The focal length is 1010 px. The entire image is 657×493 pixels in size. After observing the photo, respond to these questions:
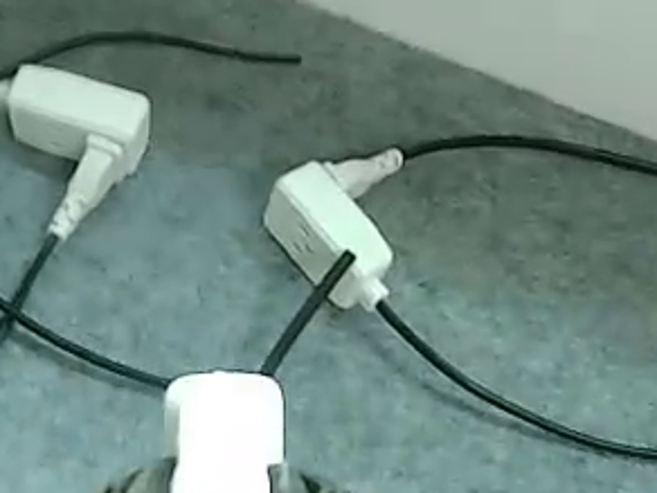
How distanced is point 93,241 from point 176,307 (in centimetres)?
4.0

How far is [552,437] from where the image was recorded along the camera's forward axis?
378 mm

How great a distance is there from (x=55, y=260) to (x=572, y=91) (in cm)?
23.9

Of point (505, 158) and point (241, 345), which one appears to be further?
point (505, 158)

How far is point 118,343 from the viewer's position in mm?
355

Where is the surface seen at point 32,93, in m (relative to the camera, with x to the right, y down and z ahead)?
(-0.107, -0.055, 0.367)

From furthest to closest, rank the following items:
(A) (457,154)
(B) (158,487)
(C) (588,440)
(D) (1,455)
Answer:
(A) (457,154) > (C) (588,440) > (D) (1,455) > (B) (158,487)

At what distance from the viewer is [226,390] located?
136 millimetres

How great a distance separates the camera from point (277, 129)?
41.9 centimetres

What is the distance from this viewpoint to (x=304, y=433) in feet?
1.164

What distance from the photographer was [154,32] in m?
0.430

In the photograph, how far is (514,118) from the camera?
0.453 m

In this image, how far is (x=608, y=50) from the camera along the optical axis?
43.3 centimetres

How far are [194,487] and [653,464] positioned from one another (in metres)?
0.302

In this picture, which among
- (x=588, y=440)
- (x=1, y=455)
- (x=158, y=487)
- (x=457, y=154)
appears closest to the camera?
(x=158, y=487)

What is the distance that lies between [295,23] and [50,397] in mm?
203

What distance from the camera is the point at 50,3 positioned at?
0.424 metres

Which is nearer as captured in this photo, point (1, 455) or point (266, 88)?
point (1, 455)

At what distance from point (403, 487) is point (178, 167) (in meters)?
0.150

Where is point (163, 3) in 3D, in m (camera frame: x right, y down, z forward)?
(-0.071, -0.104, 0.438)

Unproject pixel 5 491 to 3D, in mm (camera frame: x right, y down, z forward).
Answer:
(-103, 78, 319)

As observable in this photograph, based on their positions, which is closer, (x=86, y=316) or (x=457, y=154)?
(x=86, y=316)

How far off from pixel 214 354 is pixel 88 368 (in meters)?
0.045
